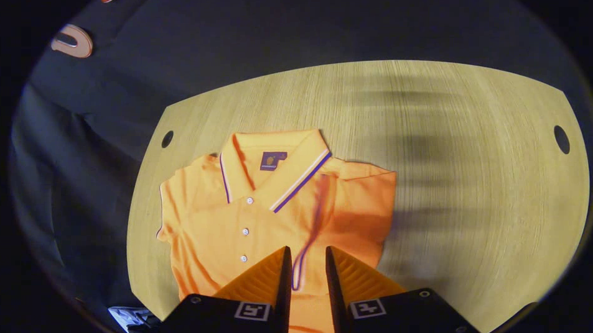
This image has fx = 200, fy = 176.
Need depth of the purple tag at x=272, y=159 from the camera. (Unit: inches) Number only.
10.7
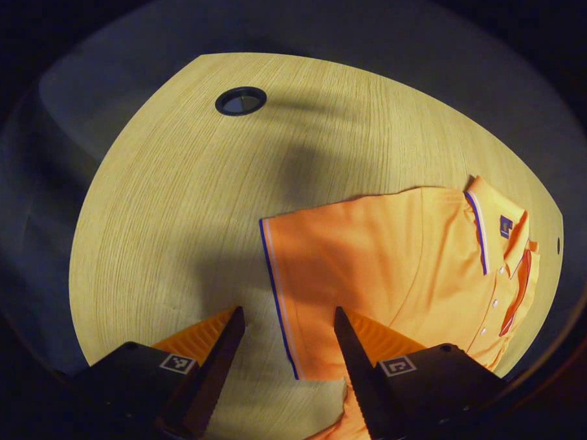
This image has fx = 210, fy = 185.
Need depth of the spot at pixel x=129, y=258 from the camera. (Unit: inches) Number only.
5.4
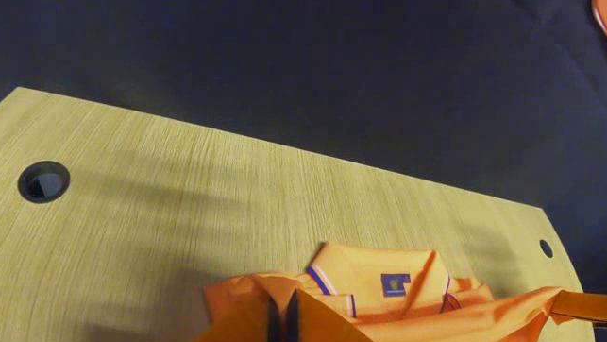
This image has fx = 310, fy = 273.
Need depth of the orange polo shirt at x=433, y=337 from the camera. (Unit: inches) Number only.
8.9
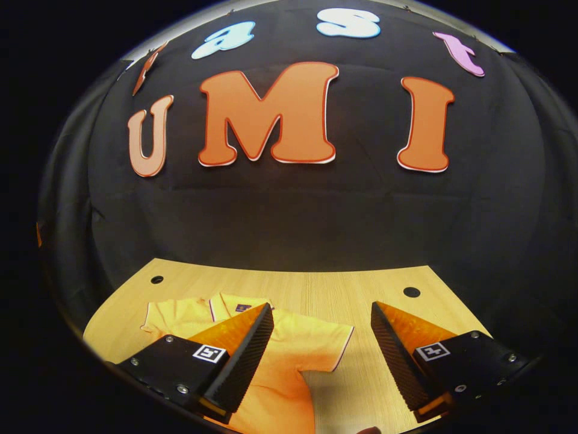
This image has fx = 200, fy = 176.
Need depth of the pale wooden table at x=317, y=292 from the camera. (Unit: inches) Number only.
19.0
